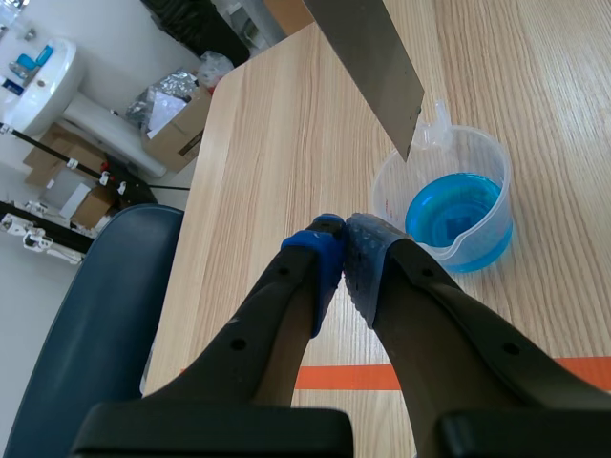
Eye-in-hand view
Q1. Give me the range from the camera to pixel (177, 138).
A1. 202.7cm

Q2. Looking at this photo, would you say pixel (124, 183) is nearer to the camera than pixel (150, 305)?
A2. no

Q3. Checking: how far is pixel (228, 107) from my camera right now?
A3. 63.6cm

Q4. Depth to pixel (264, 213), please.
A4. 47.0cm

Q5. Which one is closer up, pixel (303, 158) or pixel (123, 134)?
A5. pixel (303, 158)

